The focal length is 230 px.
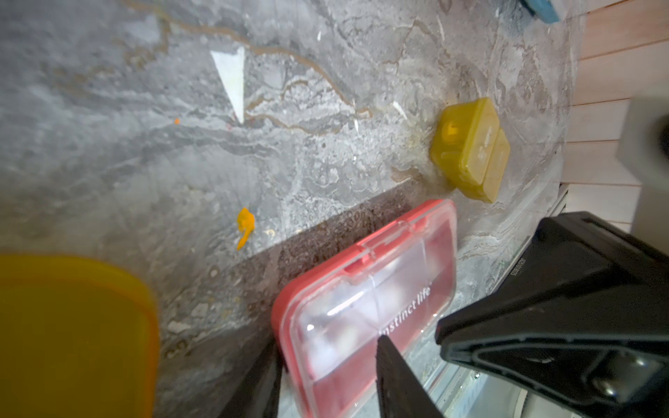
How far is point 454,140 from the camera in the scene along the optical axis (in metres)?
0.13

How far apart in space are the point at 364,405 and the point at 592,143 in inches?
24.35

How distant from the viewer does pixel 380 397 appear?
3.43 inches

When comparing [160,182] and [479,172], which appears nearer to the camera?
[160,182]

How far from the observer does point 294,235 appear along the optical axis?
0.306 ft

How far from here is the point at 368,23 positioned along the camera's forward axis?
0.326 ft

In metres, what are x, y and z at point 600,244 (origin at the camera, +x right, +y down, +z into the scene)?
(0.145, 0.015, 0.124)

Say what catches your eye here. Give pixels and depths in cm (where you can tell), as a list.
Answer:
- small olive pillbox (470,148): 12.6 cm
- orange scrap (245,226): 8.0 cm
- yellow pillbox (72,326)

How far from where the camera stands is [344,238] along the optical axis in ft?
0.36

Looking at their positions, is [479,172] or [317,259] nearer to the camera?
[317,259]

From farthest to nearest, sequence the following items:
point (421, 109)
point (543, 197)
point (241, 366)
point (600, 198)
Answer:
point (600, 198), point (543, 197), point (421, 109), point (241, 366)

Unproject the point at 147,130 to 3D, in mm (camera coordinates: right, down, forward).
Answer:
(-47, -20, 61)

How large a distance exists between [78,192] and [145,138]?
0.061 ft

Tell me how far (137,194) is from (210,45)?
0.143ft

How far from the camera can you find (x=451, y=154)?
13.0 cm

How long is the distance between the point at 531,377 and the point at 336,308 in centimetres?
11.0

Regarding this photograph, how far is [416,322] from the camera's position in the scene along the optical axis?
0.12 metres

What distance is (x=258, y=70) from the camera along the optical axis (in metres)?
0.07
